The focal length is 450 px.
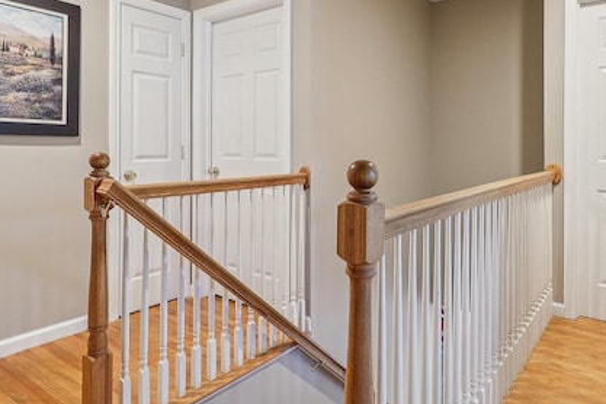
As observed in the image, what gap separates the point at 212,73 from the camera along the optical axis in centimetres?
338

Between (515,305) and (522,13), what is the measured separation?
257 centimetres

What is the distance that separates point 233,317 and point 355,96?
5.47 feet

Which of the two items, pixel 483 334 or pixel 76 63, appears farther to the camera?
pixel 76 63

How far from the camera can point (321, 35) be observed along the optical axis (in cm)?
274

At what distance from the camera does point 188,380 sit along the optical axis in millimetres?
2233

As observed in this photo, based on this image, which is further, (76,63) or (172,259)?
(172,259)

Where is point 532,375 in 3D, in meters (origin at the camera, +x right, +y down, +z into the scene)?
(1.06, 0.79, 2.07)

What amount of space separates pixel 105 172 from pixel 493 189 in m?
1.47

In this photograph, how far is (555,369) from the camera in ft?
6.96

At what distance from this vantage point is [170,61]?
3263 mm

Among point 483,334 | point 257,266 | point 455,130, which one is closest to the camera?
point 483,334

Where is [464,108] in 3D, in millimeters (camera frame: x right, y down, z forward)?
(1412, -820, 3818)

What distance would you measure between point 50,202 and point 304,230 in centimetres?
148

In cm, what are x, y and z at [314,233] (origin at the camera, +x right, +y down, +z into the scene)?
(8, 19, 281)

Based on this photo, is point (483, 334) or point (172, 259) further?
point (172, 259)

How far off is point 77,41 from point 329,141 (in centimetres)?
163

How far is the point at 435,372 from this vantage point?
1.34m

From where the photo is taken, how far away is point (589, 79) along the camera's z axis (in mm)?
2643

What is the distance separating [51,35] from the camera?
2.66 metres

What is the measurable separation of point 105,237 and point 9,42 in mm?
1468

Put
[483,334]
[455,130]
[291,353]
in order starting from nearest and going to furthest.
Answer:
[483,334]
[291,353]
[455,130]

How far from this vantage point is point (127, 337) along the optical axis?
180 cm
